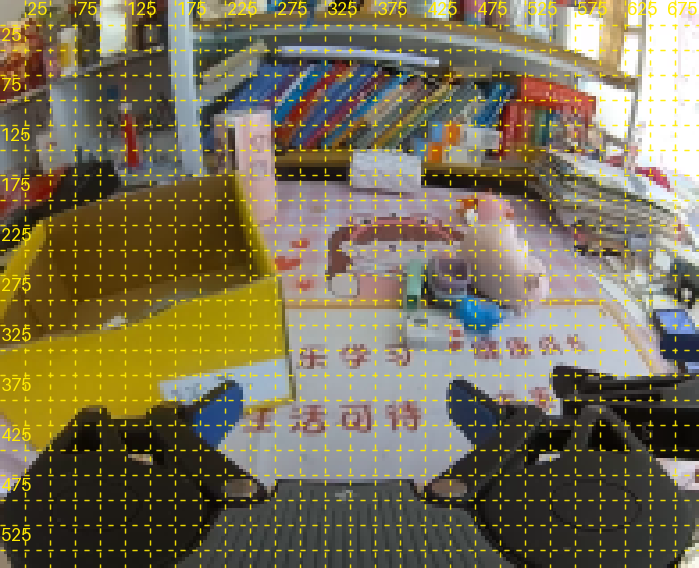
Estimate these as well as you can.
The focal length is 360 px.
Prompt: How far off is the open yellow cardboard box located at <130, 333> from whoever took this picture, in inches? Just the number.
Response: 6.7

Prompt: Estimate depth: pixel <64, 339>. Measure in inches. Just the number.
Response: 6.0

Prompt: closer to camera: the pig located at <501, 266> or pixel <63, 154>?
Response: pig located at <501, 266>

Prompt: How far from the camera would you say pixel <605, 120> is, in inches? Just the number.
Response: 24.5

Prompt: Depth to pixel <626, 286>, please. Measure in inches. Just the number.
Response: 16.2

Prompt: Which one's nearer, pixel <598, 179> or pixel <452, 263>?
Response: pixel <452, 263>

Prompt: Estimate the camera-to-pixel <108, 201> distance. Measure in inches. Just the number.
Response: 12.1

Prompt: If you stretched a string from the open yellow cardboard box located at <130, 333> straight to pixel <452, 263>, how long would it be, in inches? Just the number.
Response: 11.8

